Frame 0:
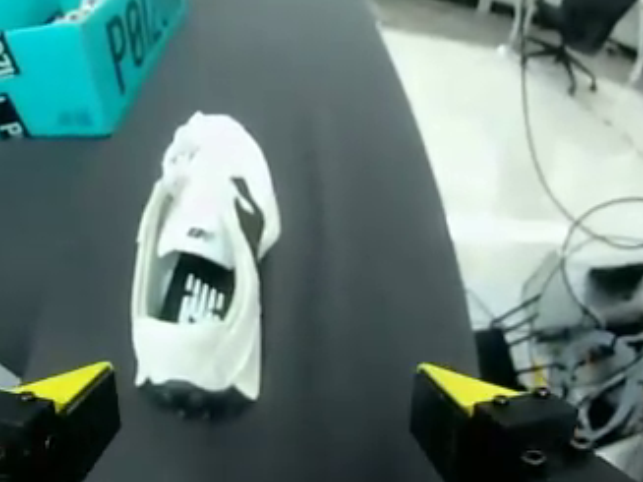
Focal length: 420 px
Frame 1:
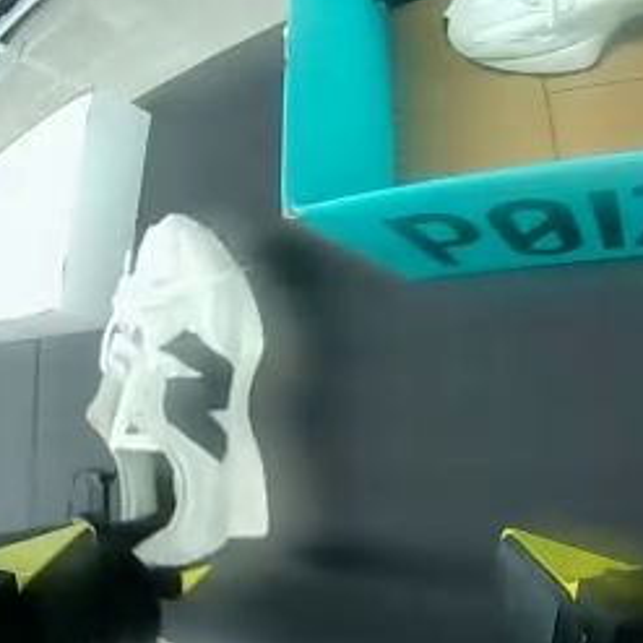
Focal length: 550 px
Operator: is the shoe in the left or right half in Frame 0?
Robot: left
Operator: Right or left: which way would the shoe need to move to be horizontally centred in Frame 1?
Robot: right
